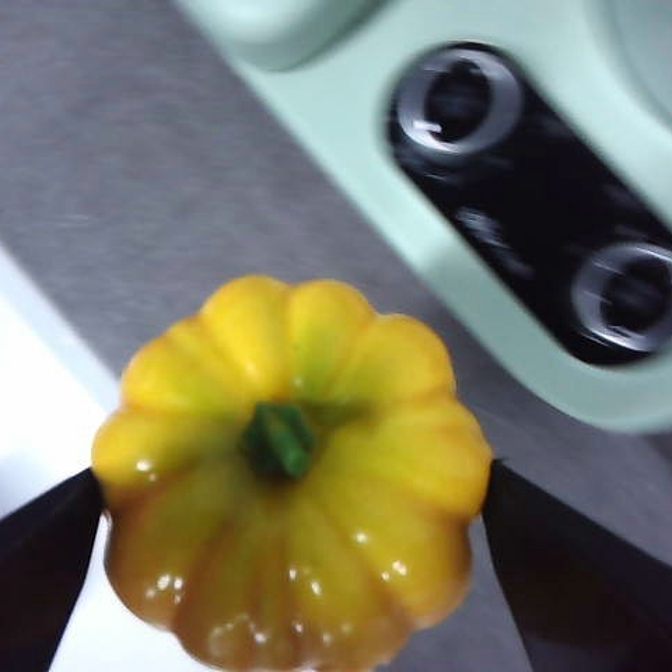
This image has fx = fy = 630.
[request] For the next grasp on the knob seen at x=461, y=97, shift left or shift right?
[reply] Right
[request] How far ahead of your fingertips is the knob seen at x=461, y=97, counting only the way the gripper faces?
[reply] 11.3 centimetres
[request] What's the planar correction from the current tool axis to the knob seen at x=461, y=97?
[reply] Right by 5.4 centimetres; up by 6.9 centimetres
